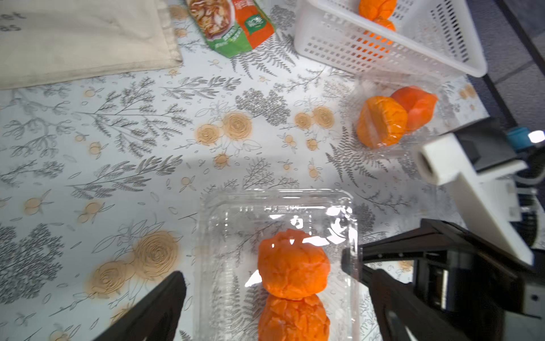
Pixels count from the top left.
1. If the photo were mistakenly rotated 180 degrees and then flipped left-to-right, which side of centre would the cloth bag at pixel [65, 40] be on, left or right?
Left
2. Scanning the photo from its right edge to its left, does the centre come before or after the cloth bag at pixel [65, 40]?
Before
